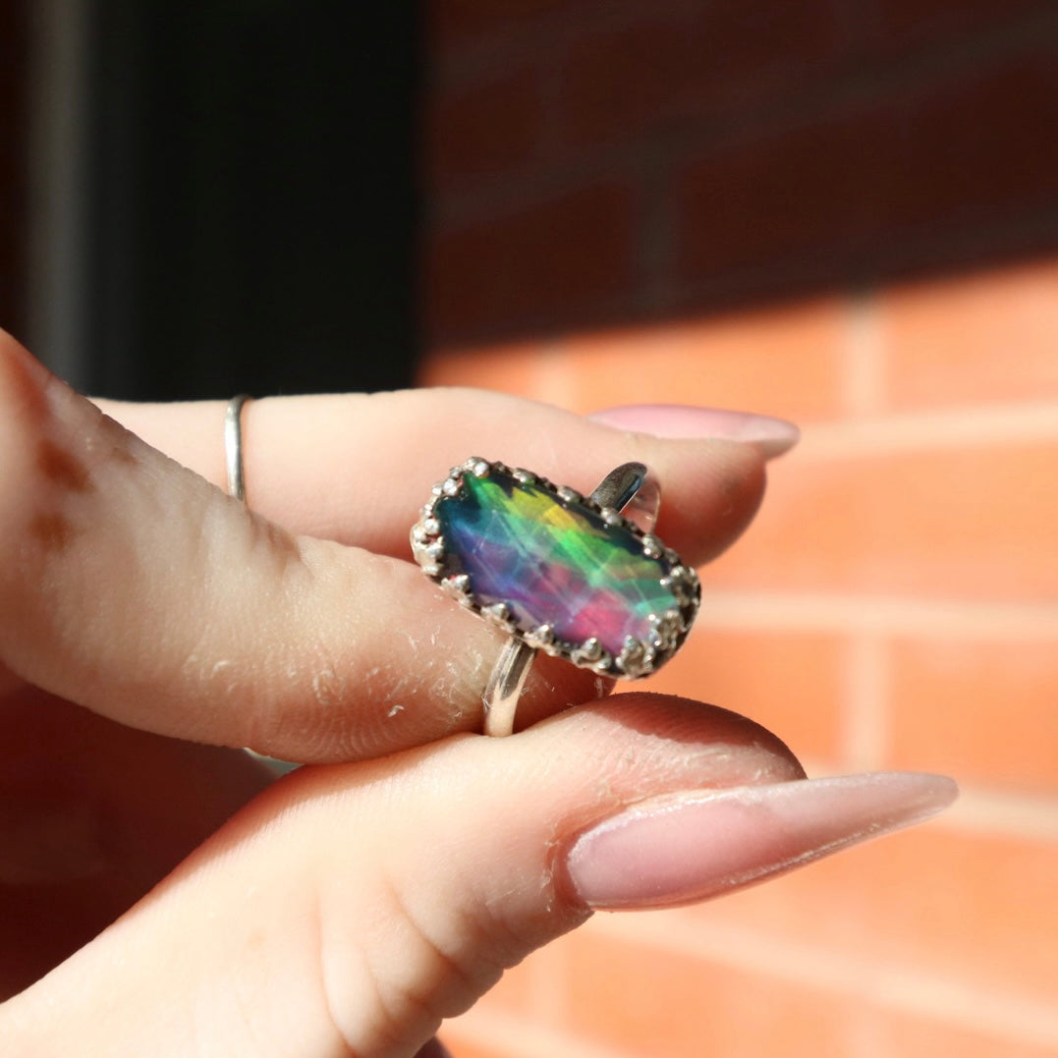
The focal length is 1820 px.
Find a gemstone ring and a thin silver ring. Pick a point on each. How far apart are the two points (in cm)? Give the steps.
Gemstone ring: at (558, 572), depth ≈ 12.3 cm
Thin silver ring: at (235, 447), depth ≈ 15.0 cm
Offset in the image plane ≈ 2.8 cm
Depth offset = 15.0 − 12.3 = 2.7 cm
Straight-line distance = √(offset in the image plane² + depth offset²) = √(2.8² + 2.7²) = 3.9 cm
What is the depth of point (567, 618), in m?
0.122
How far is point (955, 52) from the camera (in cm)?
17.5
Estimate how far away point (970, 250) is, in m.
0.175
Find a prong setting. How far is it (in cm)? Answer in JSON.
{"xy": [541, 628], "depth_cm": 12.2}
